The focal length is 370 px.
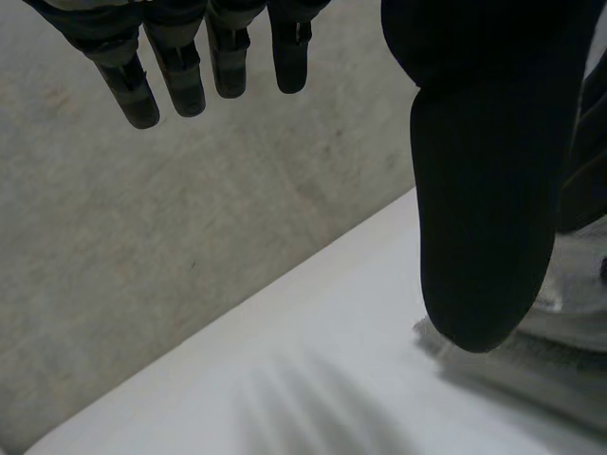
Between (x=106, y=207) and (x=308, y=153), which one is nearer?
(x=106, y=207)

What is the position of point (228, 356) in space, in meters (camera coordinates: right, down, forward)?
(-0.099, 0.164, 0.482)

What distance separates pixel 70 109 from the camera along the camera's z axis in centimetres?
54.0

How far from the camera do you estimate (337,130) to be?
690mm

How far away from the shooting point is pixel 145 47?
569 mm

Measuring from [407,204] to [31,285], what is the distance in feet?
2.026

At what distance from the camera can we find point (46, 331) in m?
0.542

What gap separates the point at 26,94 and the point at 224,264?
0.375 m

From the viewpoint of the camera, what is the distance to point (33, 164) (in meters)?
0.528

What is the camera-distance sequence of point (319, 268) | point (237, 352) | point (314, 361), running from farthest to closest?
point (319, 268), point (237, 352), point (314, 361)

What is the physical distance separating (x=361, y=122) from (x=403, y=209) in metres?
0.187

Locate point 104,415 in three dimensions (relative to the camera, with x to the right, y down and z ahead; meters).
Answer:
(-0.272, 0.252, 0.503)

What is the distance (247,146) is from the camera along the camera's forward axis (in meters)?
0.633

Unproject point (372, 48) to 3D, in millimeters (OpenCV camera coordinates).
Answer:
(130, -349, 709)

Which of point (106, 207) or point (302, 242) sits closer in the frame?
point (106, 207)

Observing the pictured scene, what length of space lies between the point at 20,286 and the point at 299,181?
455 millimetres

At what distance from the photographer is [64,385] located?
55.3 centimetres

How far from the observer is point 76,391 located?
1.832 feet

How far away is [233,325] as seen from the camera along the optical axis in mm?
568

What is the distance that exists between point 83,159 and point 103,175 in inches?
1.38

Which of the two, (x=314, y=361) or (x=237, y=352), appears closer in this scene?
(x=314, y=361)

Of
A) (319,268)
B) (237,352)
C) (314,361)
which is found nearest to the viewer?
(314,361)

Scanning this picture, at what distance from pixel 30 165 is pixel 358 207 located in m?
0.529
